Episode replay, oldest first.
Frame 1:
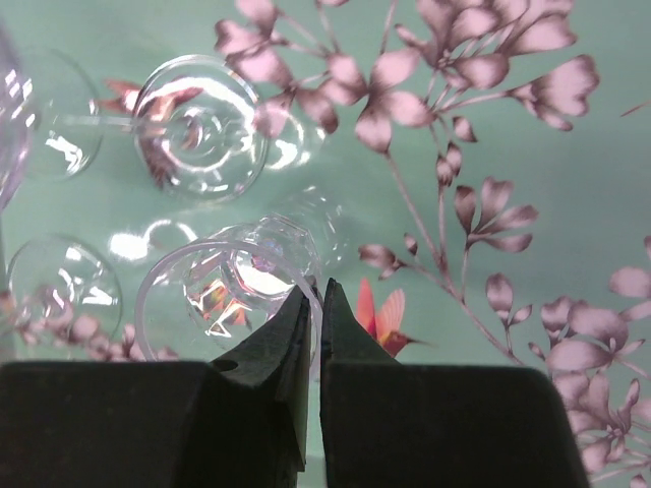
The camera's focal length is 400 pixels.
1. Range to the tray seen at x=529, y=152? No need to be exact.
I'd estimate 19 centimetres.
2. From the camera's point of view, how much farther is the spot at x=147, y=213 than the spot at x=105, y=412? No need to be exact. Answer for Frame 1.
That's about 19 centimetres.
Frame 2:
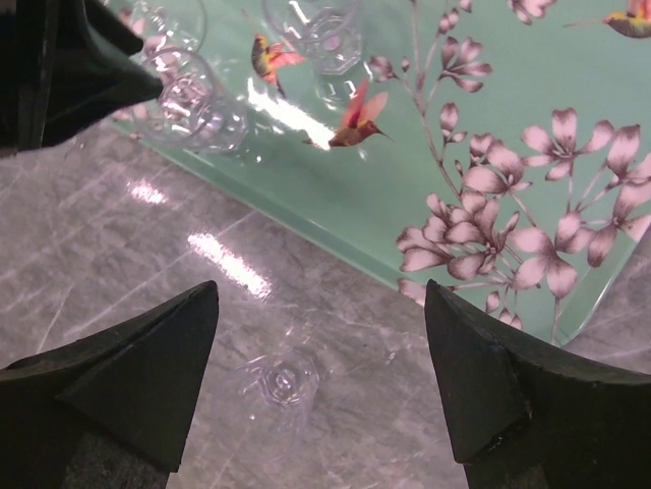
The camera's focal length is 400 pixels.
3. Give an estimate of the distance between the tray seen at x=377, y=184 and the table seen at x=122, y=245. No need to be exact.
Close to 23 centimetres.
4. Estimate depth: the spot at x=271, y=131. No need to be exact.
The depth is 32 centimetres.
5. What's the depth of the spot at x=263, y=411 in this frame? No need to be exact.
The camera is 33 centimetres from the spot at x=263, y=411.
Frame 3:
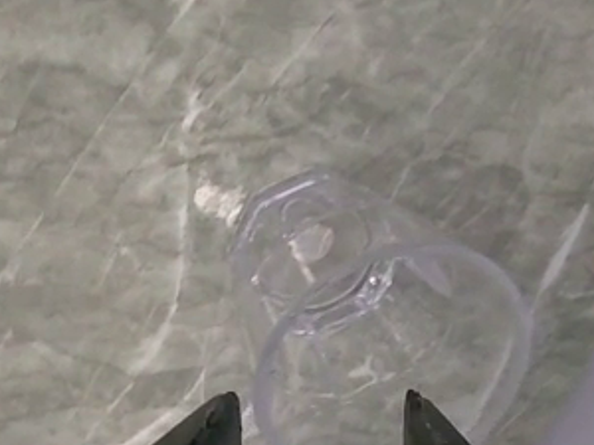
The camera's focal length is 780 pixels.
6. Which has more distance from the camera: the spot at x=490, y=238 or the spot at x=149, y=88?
The spot at x=490, y=238 is further away.
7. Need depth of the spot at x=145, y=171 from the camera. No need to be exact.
I'd say 21 centimetres.
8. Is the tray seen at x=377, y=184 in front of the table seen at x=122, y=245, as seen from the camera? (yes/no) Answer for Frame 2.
yes
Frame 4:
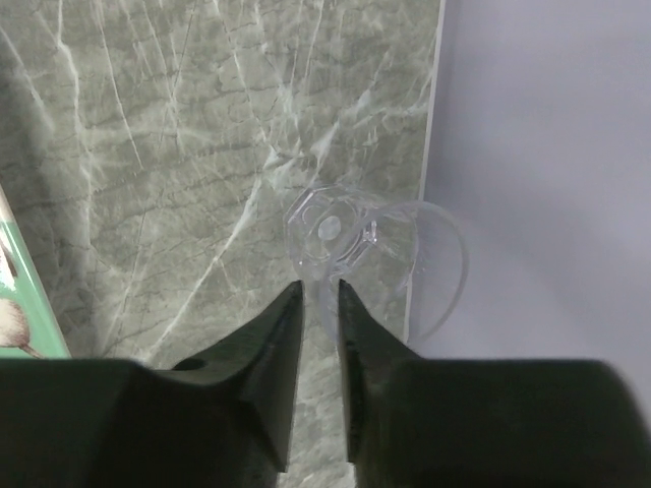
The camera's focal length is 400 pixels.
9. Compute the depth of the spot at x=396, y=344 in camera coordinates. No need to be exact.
Depth: 9 centimetres.
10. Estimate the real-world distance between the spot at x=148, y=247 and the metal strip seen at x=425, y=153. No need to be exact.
Around 15 centimetres.
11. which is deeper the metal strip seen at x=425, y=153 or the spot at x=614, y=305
The metal strip seen at x=425, y=153 sits farther back.
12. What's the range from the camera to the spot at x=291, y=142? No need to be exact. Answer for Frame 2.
32 centimetres from the camera.
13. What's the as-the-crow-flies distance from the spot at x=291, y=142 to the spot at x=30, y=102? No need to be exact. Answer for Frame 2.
It's about 18 centimetres.
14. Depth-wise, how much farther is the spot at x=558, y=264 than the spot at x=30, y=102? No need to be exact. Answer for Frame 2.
By about 12 centimetres.
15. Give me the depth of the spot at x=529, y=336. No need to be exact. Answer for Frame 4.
I'd estimate 21 centimetres.
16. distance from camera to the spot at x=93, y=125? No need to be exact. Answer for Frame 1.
The camera is 21 centimetres from the spot at x=93, y=125.
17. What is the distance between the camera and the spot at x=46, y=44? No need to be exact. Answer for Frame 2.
About 14 centimetres from the camera.
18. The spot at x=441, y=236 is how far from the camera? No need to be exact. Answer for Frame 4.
Depth: 24 centimetres.
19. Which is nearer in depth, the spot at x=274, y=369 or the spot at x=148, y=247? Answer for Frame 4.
The closer one is the spot at x=274, y=369.
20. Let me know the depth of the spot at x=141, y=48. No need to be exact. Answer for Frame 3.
Looks like 20 centimetres.
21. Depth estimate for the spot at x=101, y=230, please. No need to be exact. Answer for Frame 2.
The depth is 36 centimetres.
